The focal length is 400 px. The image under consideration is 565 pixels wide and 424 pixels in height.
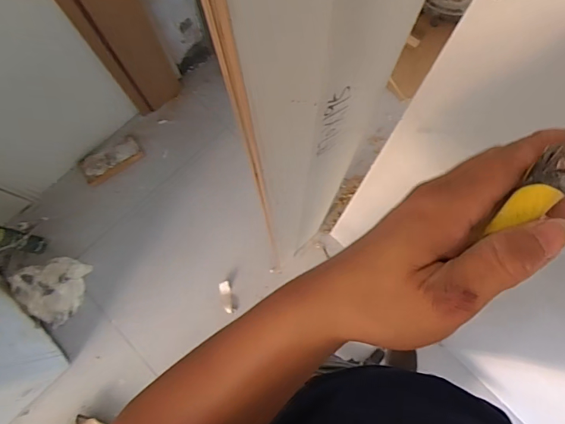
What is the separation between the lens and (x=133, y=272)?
1.434 m

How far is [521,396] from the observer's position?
4.086ft

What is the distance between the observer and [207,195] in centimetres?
151.2

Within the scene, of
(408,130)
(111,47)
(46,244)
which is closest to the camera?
(408,130)

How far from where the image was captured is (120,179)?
4.825ft

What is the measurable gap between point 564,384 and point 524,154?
4.245ft

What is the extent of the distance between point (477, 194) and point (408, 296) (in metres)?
0.059

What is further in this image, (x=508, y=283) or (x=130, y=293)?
(x=130, y=293)

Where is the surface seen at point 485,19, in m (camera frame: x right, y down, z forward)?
(0.174, -0.164, 0.335)

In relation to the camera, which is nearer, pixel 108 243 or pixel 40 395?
pixel 40 395

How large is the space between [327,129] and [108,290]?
1.199 meters

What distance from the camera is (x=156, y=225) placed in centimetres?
149.0

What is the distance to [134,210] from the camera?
1476 mm

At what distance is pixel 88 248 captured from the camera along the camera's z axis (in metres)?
1.362

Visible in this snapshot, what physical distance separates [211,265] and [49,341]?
0.529 metres

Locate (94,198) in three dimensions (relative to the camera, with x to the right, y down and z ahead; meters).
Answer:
(-0.657, -0.047, 1.433)

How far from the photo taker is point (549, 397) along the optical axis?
118.8cm

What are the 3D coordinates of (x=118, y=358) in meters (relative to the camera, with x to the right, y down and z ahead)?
(-0.523, 0.469, 1.324)

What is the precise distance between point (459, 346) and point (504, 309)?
202mm

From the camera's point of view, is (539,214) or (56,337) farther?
(56,337)

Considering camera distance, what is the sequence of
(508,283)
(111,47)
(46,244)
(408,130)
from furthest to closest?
1. (46,244)
2. (111,47)
3. (408,130)
4. (508,283)

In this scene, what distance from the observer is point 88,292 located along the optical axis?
1.350 metres

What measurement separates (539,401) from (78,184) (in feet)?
5.350
